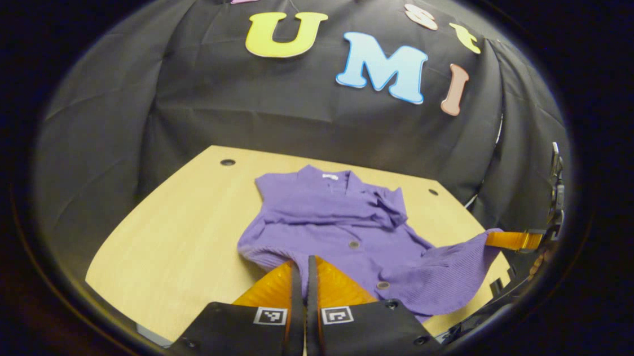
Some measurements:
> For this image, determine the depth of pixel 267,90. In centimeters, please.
That's 65.5 cm.
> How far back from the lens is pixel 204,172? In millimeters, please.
Its depth is about 532 mm.
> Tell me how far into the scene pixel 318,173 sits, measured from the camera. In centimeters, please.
Roughly 64.0 cm.
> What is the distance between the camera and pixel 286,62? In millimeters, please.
Pixel 286,62 sits about 598 mm away.
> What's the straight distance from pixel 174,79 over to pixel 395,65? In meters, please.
Somewhere around 1.071 m.
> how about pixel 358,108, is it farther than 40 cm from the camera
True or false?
True.
